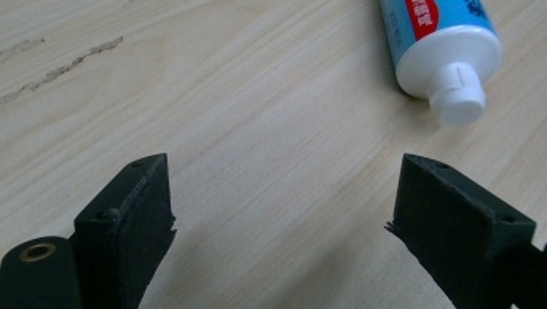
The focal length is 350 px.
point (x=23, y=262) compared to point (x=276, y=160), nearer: Point (x=23, y=262)
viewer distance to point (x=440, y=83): 13 cm
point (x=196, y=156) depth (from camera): 13 cm
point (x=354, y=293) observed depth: 11 cm
